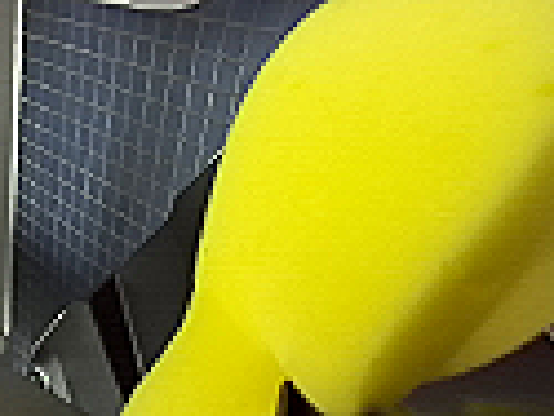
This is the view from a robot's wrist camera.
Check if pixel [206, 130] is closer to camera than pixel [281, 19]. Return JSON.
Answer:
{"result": false}
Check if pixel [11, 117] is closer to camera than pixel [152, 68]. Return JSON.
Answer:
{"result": false}
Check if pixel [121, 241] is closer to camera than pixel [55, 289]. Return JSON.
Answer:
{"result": true}
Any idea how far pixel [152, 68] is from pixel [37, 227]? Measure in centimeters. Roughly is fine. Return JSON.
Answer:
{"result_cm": 59}
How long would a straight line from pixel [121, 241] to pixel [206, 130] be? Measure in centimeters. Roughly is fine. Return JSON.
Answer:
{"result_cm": 33}
